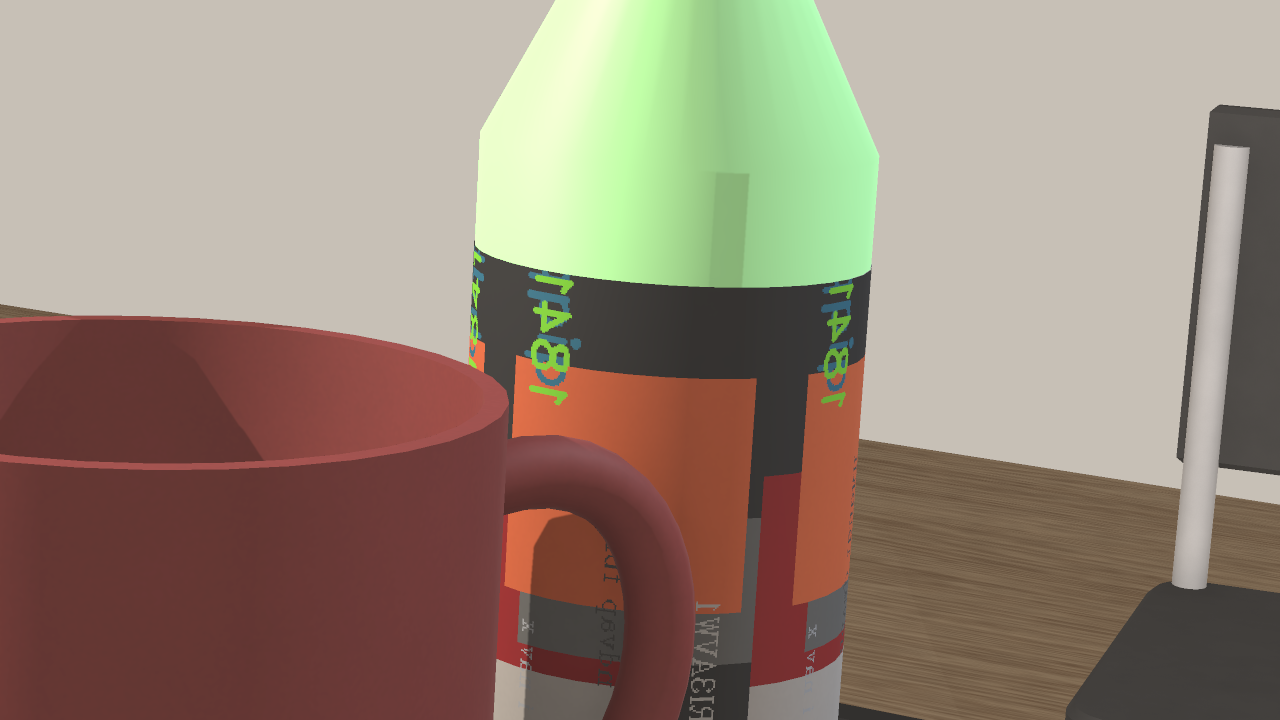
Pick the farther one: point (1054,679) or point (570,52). Point (1054,679)
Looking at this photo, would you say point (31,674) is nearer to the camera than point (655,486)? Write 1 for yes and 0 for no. 1
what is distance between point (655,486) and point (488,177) Around 5.1 centimetres
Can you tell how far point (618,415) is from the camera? Around 39.8 centimetres
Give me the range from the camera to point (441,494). Around 33.0 centimetres
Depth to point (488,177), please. Around 41.0 centimetres
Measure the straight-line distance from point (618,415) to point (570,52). Around 5.2 centimetres
